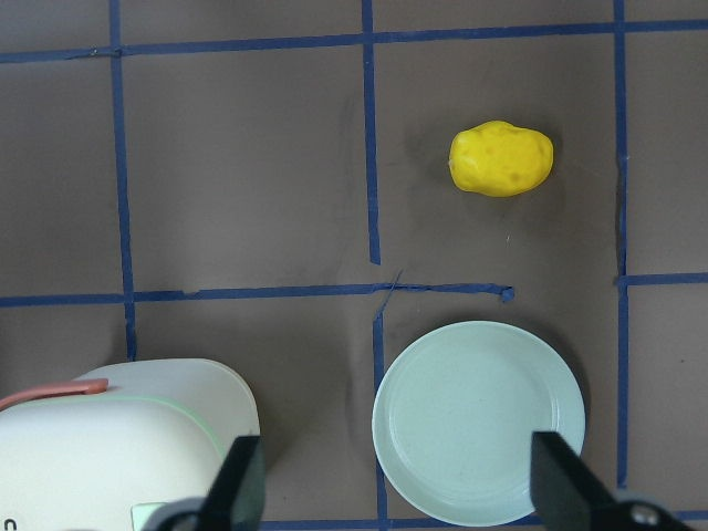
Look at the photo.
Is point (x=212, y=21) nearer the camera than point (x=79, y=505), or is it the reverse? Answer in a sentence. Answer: Between point (x=79, y=505) and point (x=212, y=21), the nearer to the camera turns out to be point (x=79, y=505).
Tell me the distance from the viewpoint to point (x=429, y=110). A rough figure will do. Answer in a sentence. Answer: Seen from the camera, point (x=429, y=110) lies at a depth of 49 centimeters.
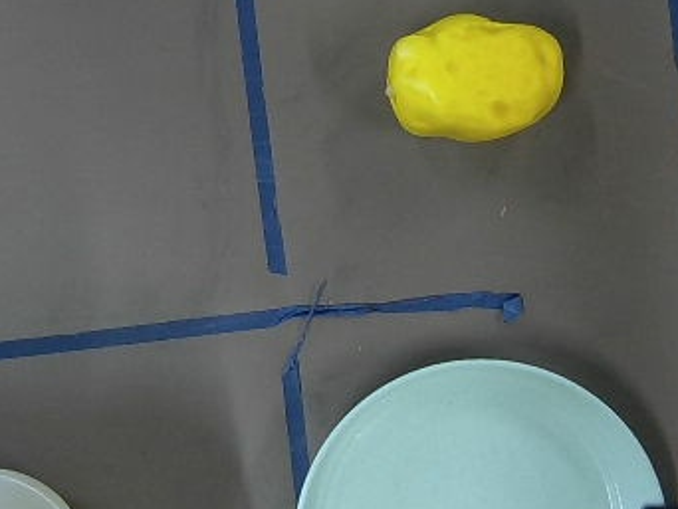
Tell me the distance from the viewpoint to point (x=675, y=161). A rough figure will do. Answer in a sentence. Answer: Seen from the camera, point (x=675, y=161) lies at a depth of 52 centimeters.
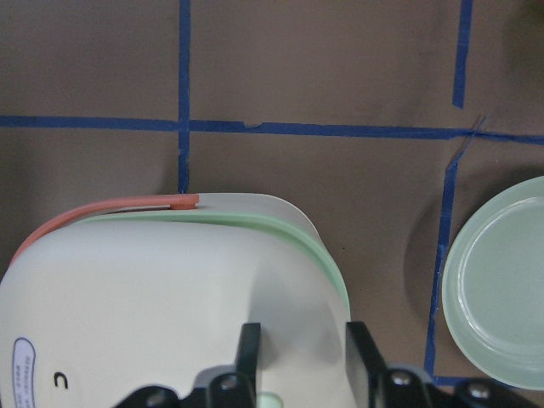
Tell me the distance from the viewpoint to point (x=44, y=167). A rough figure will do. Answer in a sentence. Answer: Seen from the camera, point (x=44, y=167) lies at a depth of 37 centimeters.
